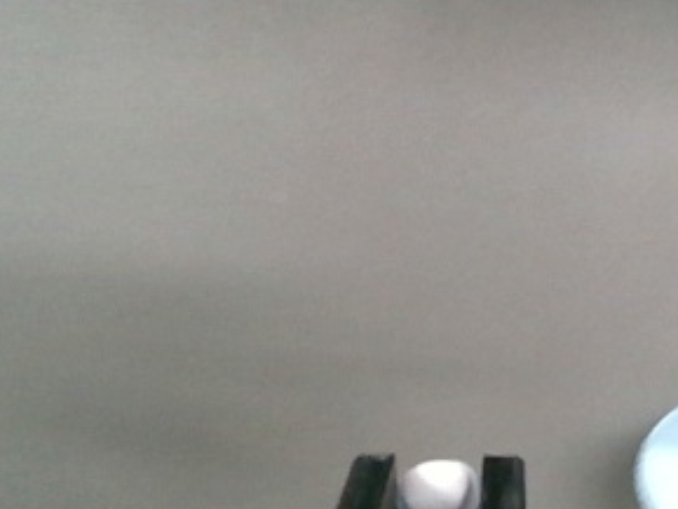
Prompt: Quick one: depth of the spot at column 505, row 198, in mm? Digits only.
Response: 468

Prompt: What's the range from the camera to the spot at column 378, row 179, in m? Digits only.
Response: 0.476

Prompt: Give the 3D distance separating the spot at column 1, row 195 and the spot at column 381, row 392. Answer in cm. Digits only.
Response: 22.6

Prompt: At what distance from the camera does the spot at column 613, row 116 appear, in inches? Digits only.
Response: 17.8

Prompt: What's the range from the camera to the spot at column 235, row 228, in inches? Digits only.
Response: 19.3

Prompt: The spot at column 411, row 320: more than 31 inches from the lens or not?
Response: no

